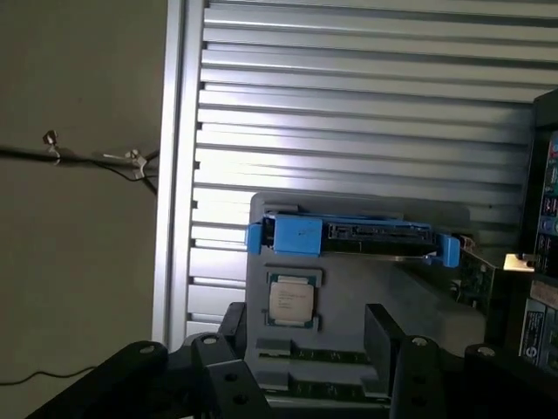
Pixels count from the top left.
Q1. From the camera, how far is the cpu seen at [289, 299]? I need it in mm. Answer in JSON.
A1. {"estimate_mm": 330}

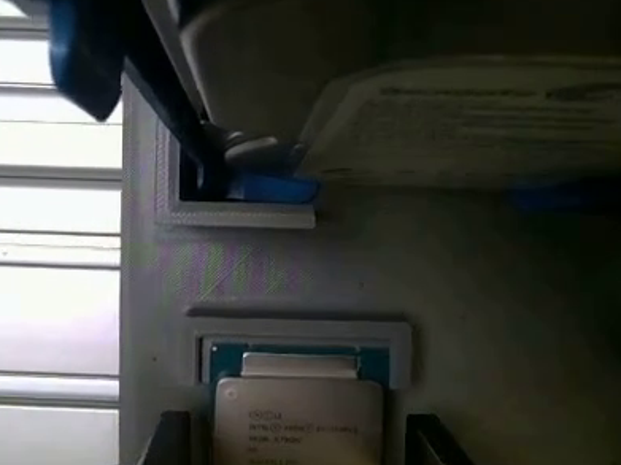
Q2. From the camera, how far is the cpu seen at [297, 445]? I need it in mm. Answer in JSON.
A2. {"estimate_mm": 152}

